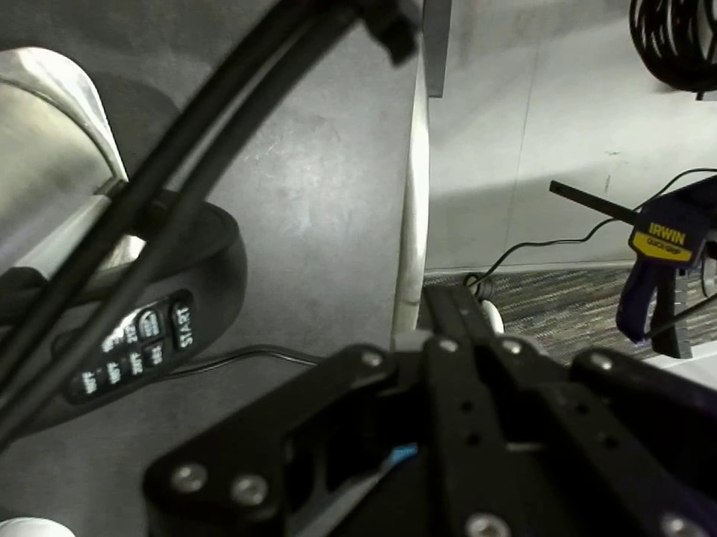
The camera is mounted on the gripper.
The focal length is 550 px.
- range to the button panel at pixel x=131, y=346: 7 inches
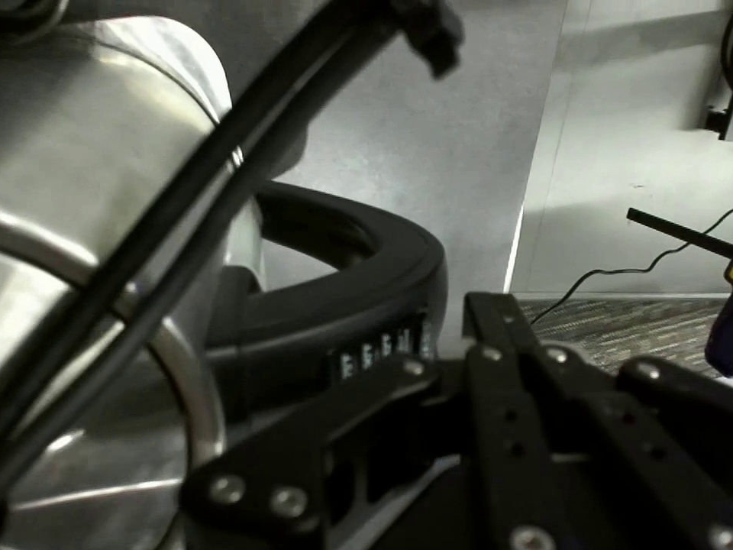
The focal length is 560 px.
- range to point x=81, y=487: 5 inches
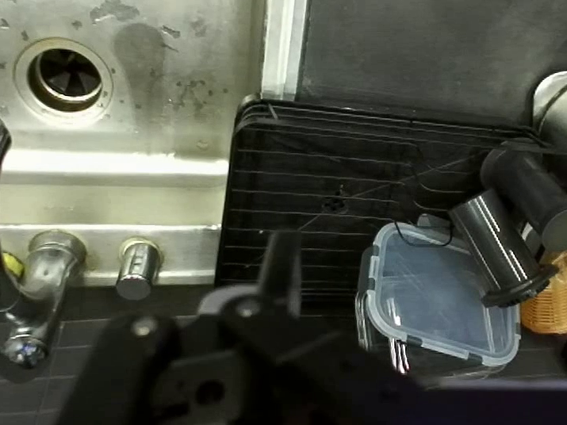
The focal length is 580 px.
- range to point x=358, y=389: 3 inches
